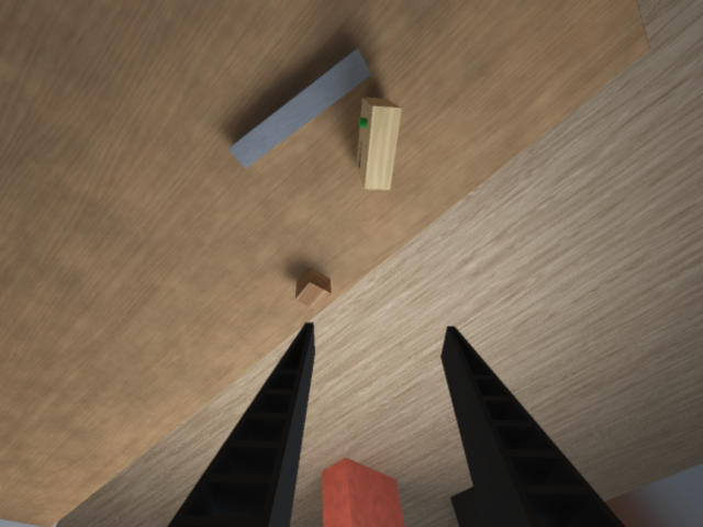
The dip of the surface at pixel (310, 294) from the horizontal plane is 0 degrees.
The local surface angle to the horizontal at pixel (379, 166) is 0 degrees.
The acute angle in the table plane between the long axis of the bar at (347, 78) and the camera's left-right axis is 33 degrees.
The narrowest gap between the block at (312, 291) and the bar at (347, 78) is 0.182 m.
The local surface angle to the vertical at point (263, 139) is 90 degrees.
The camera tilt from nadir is 34 degrees.
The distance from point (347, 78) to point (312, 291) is 0.290 m.
